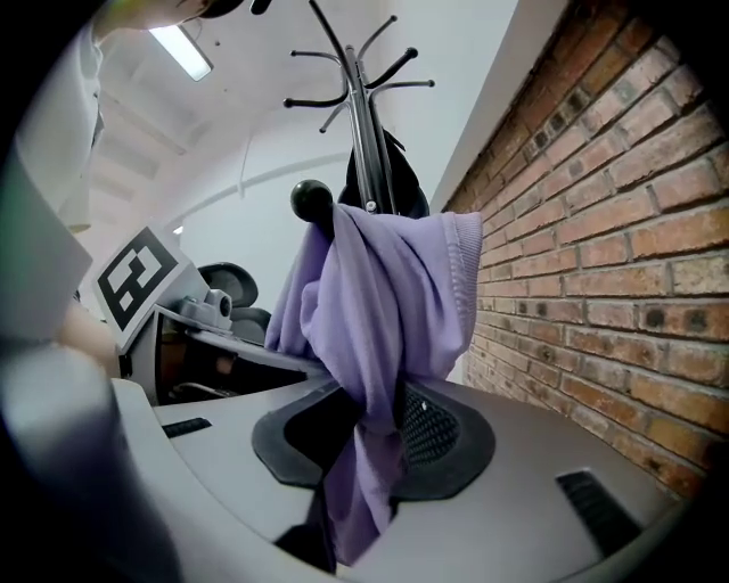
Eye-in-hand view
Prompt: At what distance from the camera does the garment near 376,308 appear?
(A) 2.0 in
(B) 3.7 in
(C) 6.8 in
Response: (B)

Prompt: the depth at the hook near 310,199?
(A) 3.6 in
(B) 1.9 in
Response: (A)

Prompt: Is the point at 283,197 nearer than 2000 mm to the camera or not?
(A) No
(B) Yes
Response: (B)

